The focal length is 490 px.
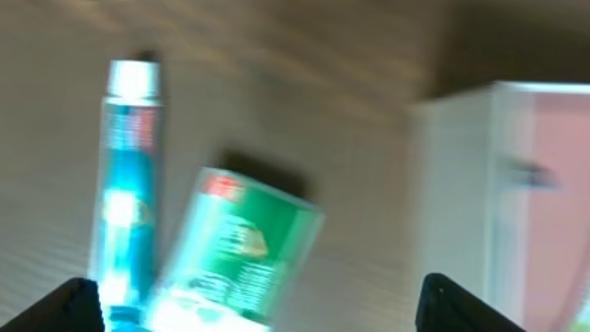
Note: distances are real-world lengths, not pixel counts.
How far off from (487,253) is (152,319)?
15.7 centimetres

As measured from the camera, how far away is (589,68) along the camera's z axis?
0.292m

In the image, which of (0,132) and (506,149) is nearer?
(506,149)

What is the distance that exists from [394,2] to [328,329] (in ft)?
0.611

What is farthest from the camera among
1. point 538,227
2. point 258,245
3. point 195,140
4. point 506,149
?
point 538,227

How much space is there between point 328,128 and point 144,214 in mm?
109

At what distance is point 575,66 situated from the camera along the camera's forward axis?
0.291 meters

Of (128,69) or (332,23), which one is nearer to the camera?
(128,69)

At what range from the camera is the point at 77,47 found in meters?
0.253

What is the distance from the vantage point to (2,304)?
10.04 inches

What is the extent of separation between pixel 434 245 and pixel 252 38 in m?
0.147

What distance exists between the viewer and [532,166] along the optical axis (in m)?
0.288

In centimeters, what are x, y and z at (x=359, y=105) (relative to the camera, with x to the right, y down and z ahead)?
(3.5, -3.4, 27.5)

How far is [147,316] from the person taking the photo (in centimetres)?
25.2

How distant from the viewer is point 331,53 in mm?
272

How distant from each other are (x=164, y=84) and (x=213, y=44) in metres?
0.035

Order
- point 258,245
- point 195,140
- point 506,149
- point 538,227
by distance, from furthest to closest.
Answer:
point 538,227, point 195,140, point 258,245, point 506,149

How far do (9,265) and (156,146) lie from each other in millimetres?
103

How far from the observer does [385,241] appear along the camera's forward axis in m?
0.281

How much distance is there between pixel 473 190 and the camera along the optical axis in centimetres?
22.2

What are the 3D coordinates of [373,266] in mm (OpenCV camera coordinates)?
(42, 55, 280)

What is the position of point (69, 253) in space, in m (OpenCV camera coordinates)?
(-0.123, 0.047, 0.258)

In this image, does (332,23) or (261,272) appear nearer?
(261,272)
